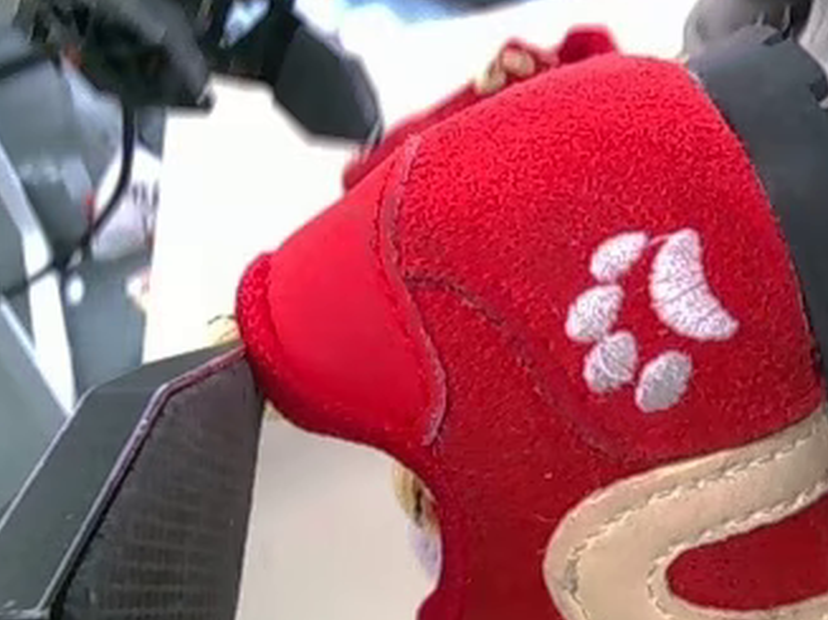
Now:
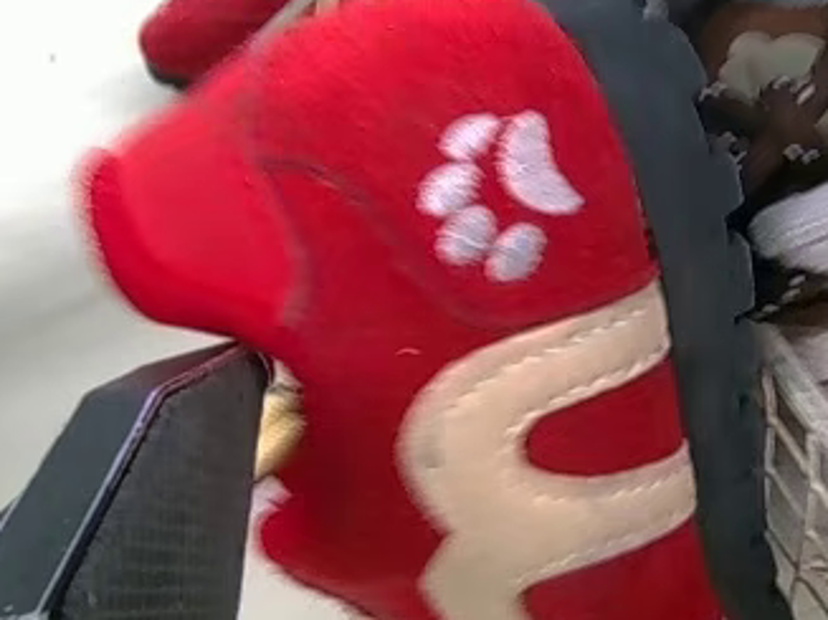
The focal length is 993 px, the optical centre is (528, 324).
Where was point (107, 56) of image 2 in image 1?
[308, 192]
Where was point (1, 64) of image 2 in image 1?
[211, 198]
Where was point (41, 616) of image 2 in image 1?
on the gripper
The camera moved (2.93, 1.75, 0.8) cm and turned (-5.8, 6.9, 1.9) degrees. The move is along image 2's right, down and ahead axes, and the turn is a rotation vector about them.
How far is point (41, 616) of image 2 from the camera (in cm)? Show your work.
Same point in image 1: it moves with the camera, so can't triangulate
Depth by eye ~ 5.9 cm
